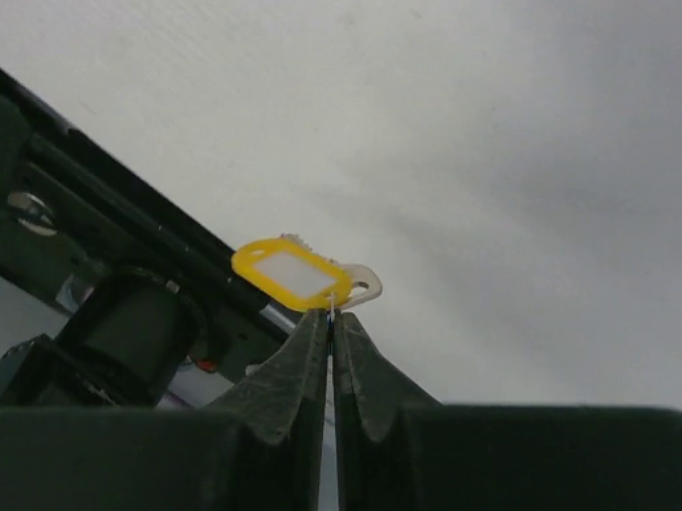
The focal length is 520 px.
Operator: Camera distance of the yellow tag at (293,273)? Measure in inches.
Robot: Seen from the camera, the yellow tag at (293,273) lies at a depth of 6.3 inches.
Operator: Pick the nearer of point (542,192) and point (375,336).
Robot: Comparing point (542,192) and point (375,336), the smaller distance from the camera belongs to point (542,192).
Operator: 17 inches — is point (245,70) closer than that to the camera? True or false?
Robot: true
